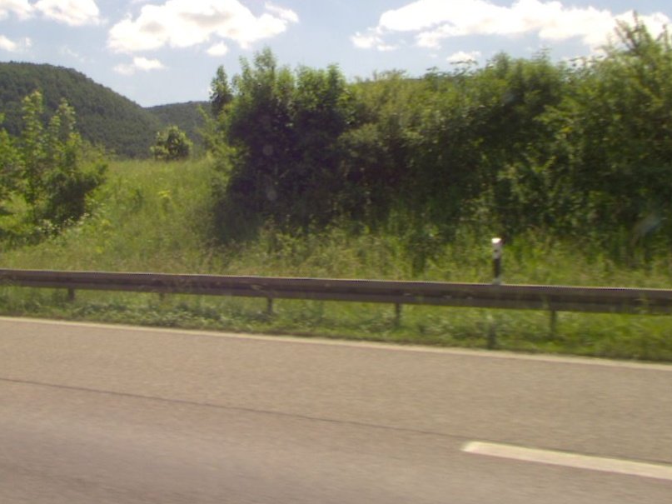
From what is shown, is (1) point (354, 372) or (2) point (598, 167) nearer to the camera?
(1) point (354, 372)

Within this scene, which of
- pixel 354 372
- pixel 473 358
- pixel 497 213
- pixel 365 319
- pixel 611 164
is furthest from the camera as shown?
pixel 611 164

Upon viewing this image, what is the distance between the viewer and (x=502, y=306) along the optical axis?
11.1 m

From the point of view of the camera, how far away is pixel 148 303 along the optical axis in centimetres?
1336

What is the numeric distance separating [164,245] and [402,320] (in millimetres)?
8580

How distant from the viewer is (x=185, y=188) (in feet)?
71.2

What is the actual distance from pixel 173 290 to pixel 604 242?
7414 mm

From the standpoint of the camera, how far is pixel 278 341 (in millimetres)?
11349

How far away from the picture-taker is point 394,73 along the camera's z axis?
19.1 metres

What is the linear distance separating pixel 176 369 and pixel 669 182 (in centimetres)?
1042

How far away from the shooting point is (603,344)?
34.1 feet

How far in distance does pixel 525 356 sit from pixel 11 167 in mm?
17780

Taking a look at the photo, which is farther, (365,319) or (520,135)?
(520,135)

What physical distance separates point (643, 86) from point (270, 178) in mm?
7549

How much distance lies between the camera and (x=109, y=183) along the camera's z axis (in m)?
22.9

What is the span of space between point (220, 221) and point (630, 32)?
29.4ft

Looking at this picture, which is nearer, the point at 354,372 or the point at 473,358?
the point at 354,372

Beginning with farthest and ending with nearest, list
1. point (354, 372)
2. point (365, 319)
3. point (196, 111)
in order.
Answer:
point (196, 111)
point (365, 319)
point (354, 372)

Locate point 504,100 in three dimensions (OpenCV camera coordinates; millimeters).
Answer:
(3239, -2893, 16828)

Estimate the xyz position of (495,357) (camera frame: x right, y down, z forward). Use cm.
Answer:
(186, 121, 1032)

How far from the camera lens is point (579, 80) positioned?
614 inches

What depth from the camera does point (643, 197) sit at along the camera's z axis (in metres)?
14.9

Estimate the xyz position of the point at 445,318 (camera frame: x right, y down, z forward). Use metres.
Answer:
(1.46, 0.87, 11.69)
